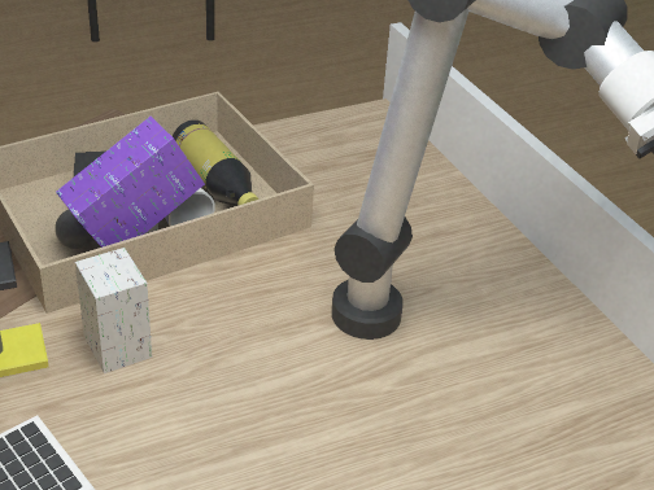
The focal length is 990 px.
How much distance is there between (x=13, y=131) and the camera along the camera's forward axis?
2.732 m

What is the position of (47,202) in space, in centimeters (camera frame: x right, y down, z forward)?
(-41.5, -6.2, 144.5)

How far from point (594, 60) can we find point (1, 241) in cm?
83.6

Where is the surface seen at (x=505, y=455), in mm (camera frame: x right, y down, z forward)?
(199, 235, 1128)

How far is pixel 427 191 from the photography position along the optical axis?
1529 millimetres

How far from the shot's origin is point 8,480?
1036mm

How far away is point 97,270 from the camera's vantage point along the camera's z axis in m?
1.150

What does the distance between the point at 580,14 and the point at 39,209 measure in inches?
32.48

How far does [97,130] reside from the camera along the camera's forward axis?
1.498 metres

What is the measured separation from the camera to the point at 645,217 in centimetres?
256.6

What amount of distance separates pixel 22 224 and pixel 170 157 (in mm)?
283

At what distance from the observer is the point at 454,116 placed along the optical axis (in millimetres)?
1552

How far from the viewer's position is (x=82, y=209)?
4.043ft
